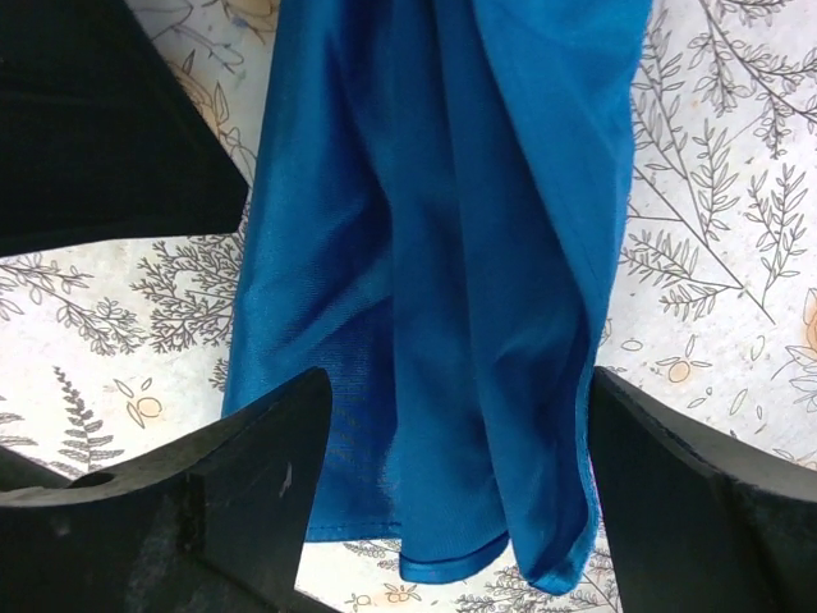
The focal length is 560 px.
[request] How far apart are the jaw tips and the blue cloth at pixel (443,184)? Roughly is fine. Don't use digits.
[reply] Five centimetres.
